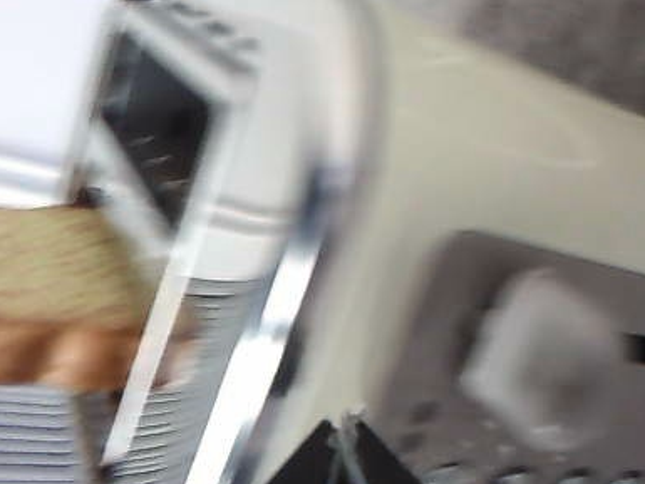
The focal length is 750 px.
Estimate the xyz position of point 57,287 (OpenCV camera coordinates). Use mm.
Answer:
(-81, 14, 235)

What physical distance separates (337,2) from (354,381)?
73 millimetres

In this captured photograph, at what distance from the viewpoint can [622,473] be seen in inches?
7.53

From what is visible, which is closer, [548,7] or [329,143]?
[329,143]

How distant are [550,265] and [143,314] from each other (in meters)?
0.127

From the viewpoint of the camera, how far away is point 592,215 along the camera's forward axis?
157 millimetres

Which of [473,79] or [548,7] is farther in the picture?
[548,7]

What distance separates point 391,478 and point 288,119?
0.071 metres

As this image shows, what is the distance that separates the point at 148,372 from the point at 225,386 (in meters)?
0.045

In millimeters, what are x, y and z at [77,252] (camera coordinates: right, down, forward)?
(-82, 4, 259)

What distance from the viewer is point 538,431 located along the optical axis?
0.436 ft

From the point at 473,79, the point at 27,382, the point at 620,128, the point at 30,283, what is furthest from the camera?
the point at 30,283

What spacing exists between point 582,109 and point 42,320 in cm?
15.3

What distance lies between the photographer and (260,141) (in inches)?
6.00

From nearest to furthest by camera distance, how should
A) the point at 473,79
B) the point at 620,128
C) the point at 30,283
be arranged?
the point at 473,79
the point at 620,128
the point at 30,283

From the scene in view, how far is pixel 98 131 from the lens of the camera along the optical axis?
0.295 metres

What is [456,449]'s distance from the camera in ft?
0.530

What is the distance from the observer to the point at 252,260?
14.7 cm

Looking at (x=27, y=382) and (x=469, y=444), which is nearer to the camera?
(x=469, y=444)

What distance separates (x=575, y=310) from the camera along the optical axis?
0.135 m

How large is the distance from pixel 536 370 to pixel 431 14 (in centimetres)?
33.4

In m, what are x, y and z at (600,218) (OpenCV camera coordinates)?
(0.059, -0.005, 0.159)

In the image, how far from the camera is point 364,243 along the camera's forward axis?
0.136 m
